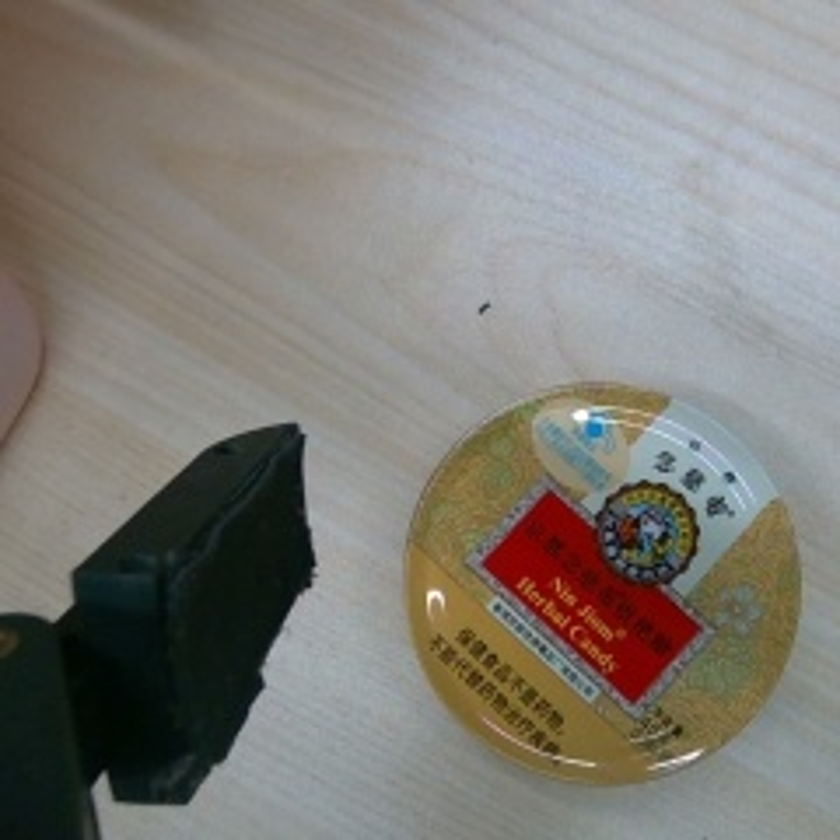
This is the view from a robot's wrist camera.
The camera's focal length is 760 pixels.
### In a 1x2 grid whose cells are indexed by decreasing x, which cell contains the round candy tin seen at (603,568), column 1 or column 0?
column 0

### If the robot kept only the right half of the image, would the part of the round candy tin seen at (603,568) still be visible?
yes

